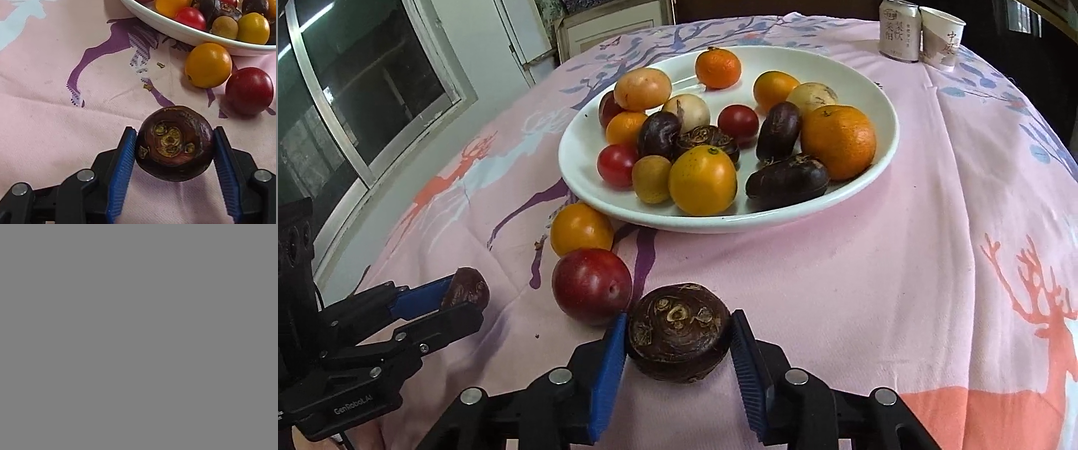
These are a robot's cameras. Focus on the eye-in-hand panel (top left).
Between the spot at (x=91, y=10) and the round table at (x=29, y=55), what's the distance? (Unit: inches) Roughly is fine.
4in
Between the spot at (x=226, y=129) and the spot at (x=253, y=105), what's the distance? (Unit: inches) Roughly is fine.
1in
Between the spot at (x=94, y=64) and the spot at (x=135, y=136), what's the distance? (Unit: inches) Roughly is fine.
4in
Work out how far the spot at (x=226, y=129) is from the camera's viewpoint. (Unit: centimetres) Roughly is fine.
16cm
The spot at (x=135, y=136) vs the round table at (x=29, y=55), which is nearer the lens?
the spot at (x=135, y=136)
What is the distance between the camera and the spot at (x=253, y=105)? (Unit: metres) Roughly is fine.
0.16m
